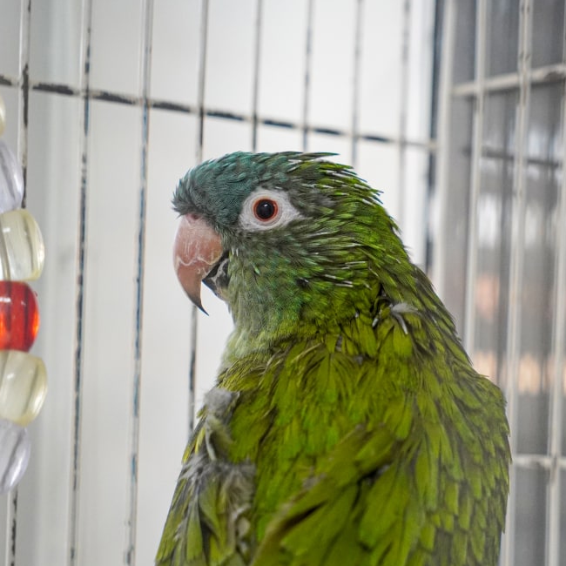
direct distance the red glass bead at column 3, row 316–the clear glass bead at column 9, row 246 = 0.014 m
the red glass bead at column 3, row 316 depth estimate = 0.296 m
